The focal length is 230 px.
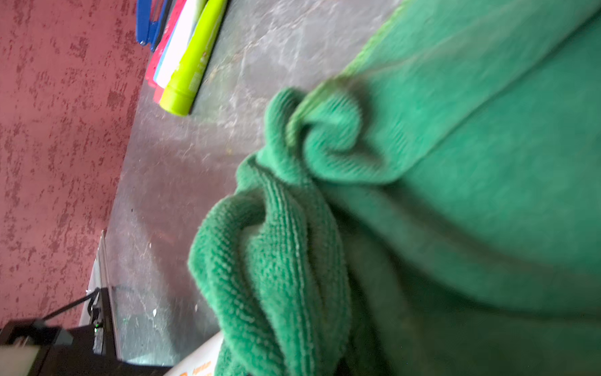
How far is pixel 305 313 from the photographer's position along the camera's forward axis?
61 mm

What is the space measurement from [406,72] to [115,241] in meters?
0.585

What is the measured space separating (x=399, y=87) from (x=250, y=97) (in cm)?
12.9

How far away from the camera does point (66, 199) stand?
54.7 cm

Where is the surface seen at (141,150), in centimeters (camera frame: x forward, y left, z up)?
(42.1, 29.5, 6.5)

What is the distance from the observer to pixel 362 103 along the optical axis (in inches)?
3.14

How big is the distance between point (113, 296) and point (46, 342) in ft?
1.069

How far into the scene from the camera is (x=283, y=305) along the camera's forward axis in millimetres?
62

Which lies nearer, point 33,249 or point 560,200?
point 560,200

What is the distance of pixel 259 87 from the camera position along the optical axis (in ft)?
0.555

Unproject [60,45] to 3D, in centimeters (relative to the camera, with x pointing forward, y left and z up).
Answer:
(47.4, 51.1, 28.2)

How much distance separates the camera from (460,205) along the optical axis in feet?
0.218

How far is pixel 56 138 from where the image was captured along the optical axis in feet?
1.668

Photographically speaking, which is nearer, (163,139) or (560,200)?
(560,200)

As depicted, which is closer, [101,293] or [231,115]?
[231,115]

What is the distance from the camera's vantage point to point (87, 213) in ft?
1.888

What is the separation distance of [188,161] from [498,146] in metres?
0.258

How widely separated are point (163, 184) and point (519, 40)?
338mm

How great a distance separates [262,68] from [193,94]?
0.419ft

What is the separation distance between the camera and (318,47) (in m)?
0.131

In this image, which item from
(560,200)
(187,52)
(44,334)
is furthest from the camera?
(187,52)

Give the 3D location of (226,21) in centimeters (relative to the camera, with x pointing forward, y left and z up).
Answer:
(23.1, 7.7, 16.2)

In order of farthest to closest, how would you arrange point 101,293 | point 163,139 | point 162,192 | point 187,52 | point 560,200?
point 101,293, point 163,139, point 162,192, point 187,52, point 560,200
